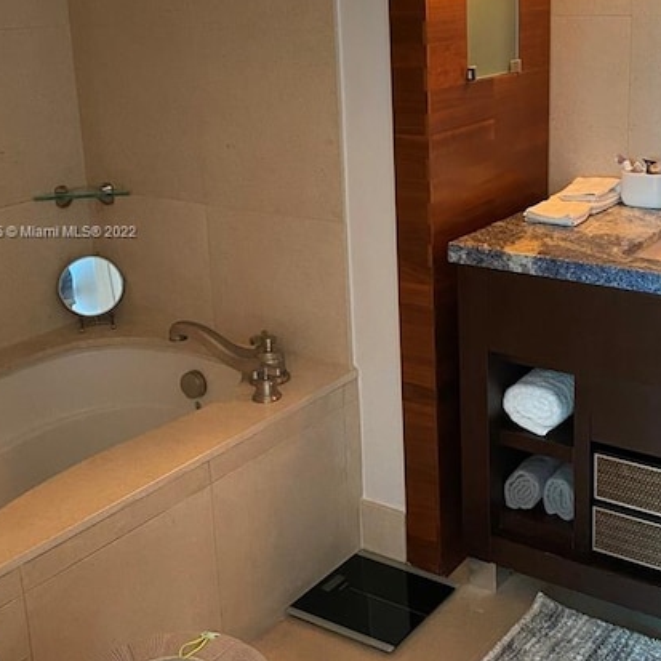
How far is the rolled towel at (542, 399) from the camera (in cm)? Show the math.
Edge pixels: (501, 402), (574, 402)
True size ~ 16.3 cm
Size in the image = 574 - 501 = 73 px
Focal length ~ 1030 px
Depth = focal length * true size / size in the image = 1030 * 16.3 / 73 = 230.0 cm
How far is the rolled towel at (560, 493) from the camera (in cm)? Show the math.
Edge pixels: (565, 463), (565, 522)
True size ~ 13.7 cm
Size in the image = 522 - 463 = 59 px
Depth = focal length * true size / size in the image = 1030 * 13.7 / 59 = 239.2 cm
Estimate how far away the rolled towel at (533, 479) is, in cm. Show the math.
Edge pixels: (539, 456), (514, 510)
True size ~ 14.3 cm
Size in the image = sqrt((539 - 514)**2 + (510 - 456)**2) = 60 px
Depth = focal length * true size / size in the image = 1030 * 14.3 / 60 = 245.5 cm
